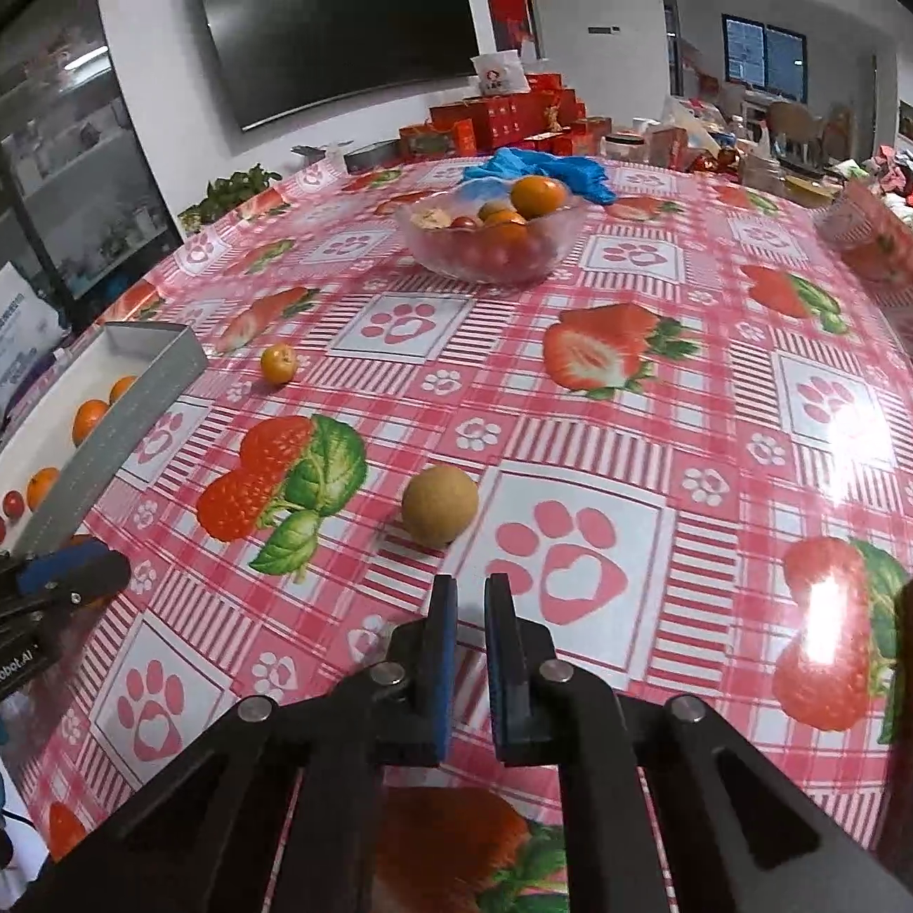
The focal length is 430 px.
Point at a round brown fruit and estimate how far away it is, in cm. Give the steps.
Position in the image: (439, 503)
Endpoints: (408, 536), (466, 474)
Apparent size = sqrt((466 - 408)^2 + (536 - 474)^2) = 85 px
Real size: about 2.9 cm
Distance = focal length * real size / apparent size = 430 * 2.9 / 85 = 14.7 cm
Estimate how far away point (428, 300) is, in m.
0.262
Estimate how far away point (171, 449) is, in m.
0.219
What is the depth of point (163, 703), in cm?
12.8
